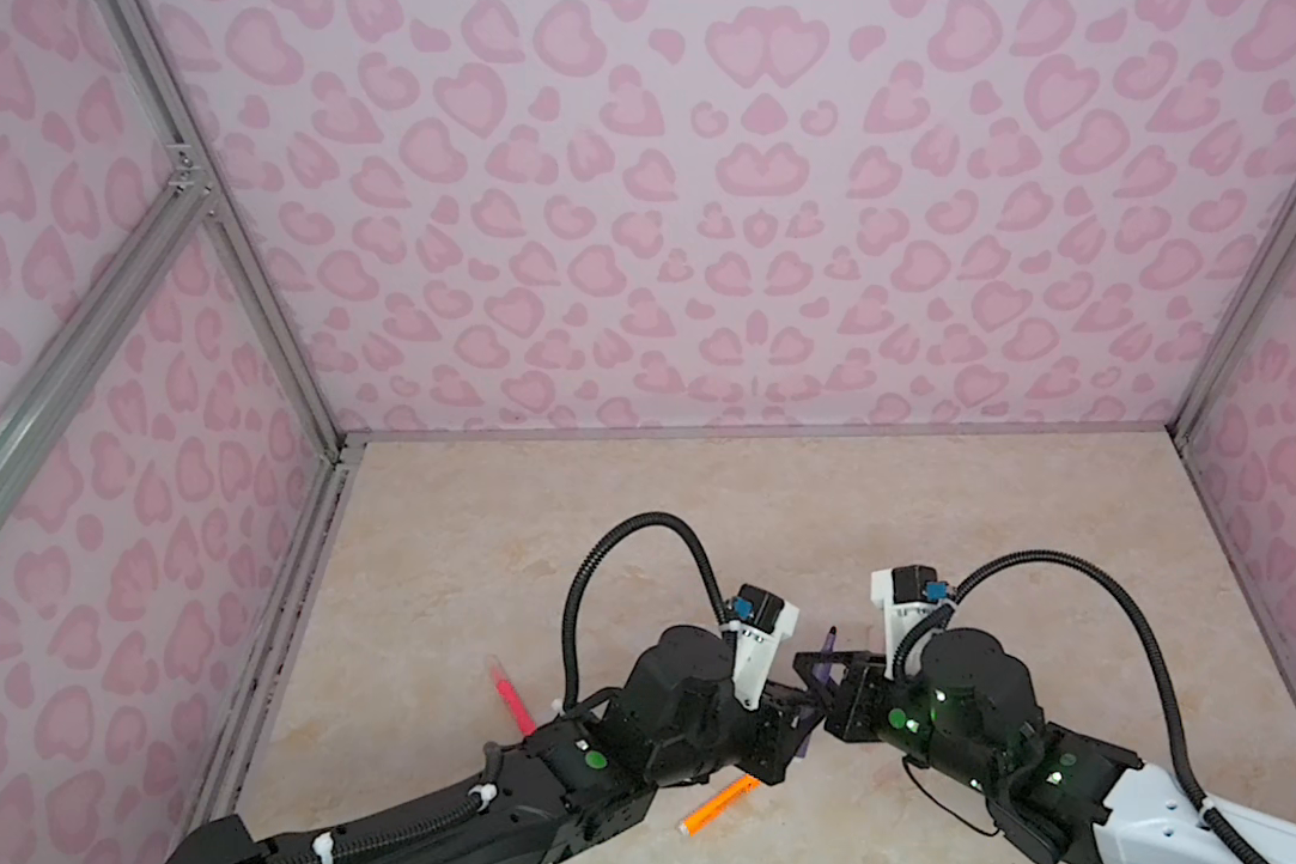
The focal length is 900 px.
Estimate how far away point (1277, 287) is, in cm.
105.6
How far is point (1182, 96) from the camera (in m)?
0.919
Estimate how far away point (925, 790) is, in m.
0.696
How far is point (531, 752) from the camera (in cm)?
59.0
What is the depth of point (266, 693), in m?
1.013
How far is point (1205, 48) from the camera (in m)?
0.884
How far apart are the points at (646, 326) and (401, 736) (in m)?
0.566
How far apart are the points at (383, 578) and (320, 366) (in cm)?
31.3
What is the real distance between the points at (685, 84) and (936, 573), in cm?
56.1
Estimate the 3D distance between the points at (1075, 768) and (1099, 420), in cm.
78.5
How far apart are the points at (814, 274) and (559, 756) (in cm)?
69.6
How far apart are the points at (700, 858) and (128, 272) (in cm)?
76.7
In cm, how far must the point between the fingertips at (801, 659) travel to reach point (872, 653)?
9.2
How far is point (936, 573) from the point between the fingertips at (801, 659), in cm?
14.7
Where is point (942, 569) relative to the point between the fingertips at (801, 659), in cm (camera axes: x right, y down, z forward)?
10.8, -8.5, -6.8
